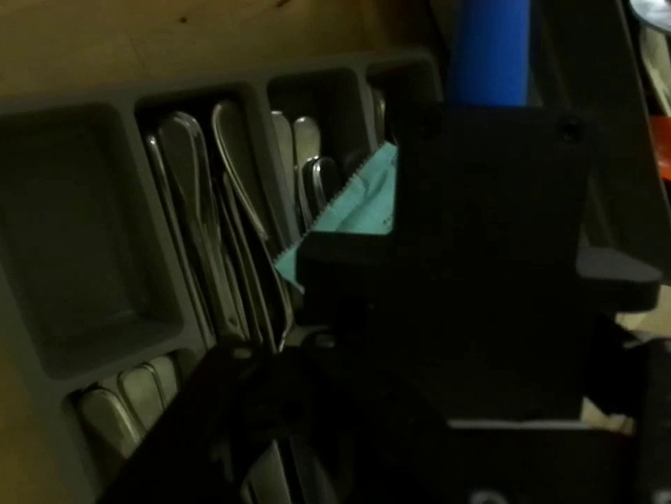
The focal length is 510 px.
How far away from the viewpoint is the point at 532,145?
12.6 cm

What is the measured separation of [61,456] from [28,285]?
3.13 inches

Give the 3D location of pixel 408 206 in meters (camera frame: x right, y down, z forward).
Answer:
(0.019, -0.012, 0.131)

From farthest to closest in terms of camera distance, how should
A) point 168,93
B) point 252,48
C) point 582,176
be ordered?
point 252,48 → point 168,93 → point 582,176

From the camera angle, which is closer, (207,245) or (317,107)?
(207,245)

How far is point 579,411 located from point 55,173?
243 mm

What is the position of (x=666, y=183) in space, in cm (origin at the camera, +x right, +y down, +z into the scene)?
(18.6, -3.8, 28.1)

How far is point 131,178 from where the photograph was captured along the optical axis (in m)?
0.243

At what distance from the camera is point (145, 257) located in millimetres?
262

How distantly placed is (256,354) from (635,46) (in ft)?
0.821

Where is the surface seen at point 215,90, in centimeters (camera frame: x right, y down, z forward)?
(-5.7, -7.7, 24.9)

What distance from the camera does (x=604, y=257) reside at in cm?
14.5

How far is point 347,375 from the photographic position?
10.2 cm

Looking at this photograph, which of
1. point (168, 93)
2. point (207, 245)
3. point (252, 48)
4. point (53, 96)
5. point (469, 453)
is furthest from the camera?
point (252, 48)

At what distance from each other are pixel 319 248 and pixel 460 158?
0.147 feet

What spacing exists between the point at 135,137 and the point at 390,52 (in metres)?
0.151

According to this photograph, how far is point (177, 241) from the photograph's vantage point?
25.8 centimetres

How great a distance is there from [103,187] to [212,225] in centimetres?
5.5

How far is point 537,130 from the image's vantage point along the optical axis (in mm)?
126

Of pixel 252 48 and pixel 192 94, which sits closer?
pixel 192 94

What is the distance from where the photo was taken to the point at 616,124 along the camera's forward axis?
0.856 feet

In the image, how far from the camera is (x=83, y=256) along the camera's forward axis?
0.260 meters

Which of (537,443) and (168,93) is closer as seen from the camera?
(537,443)
